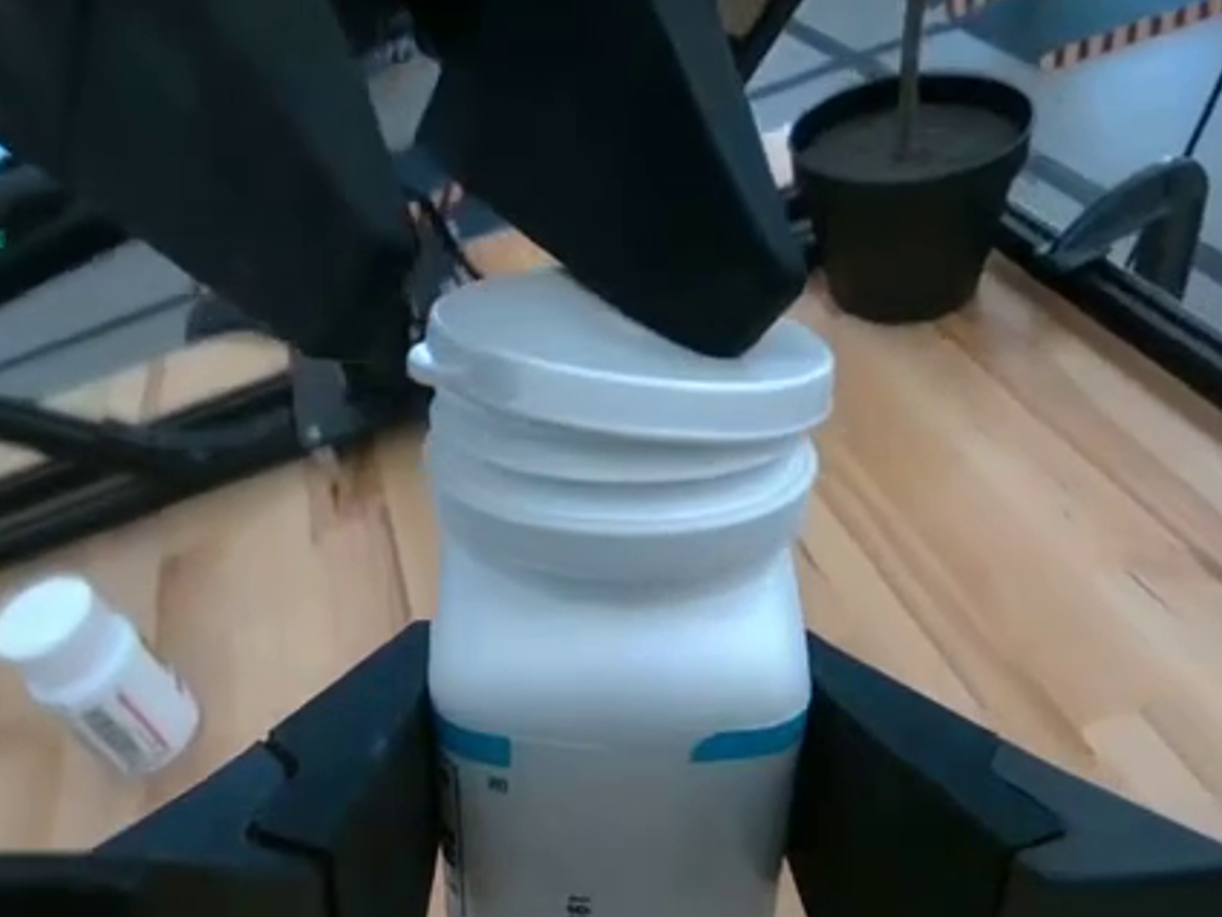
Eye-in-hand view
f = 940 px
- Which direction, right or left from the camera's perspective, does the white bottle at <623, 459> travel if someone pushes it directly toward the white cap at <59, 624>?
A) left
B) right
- A)
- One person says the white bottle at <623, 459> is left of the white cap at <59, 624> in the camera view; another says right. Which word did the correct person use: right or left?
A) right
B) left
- A)
